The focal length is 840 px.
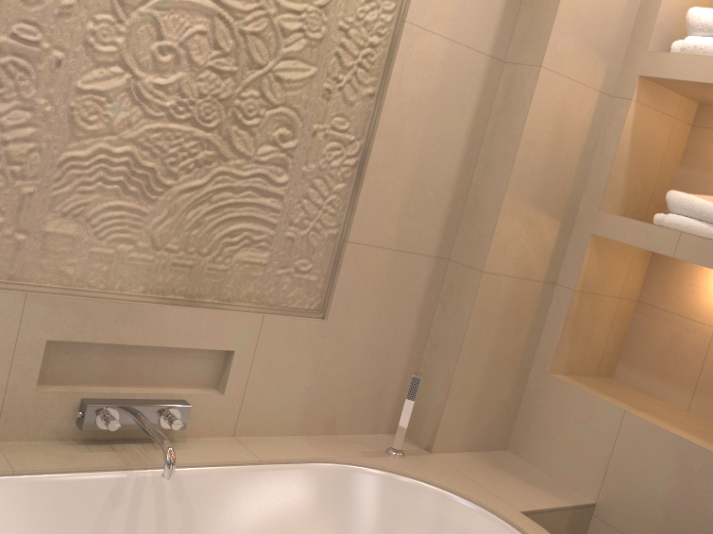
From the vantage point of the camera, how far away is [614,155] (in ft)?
8.80

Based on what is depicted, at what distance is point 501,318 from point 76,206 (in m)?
1.37

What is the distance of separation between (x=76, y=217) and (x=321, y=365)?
0.86 metres

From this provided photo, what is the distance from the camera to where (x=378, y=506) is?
94.8 inches

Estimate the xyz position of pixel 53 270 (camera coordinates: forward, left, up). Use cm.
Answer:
(195, 70, -1)

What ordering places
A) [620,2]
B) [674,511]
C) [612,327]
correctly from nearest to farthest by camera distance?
[674,511]
[620,2]
[612,327]

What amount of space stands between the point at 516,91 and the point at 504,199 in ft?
1.10

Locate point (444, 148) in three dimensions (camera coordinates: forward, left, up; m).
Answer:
(2.54, -0.27, 0.36)

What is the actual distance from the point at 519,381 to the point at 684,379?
0.55 metres

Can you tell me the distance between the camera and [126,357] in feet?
7.02

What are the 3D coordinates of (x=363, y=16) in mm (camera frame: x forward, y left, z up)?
(2267, -18, 680)

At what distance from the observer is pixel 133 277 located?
2076 mm

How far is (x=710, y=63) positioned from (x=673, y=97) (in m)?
0.33

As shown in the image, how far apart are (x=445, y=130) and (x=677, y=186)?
947 millimetres

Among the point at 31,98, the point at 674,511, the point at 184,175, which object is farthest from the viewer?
the point at 674,511

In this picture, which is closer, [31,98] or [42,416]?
[31,98]

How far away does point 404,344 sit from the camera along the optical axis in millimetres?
2662

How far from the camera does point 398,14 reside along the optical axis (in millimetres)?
2331

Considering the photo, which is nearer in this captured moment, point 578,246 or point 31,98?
point 31,98

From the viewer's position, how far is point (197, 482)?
6.96ft

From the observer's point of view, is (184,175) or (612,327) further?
(612,327)

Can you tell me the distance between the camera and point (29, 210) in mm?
1885

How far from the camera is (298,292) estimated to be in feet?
7.84
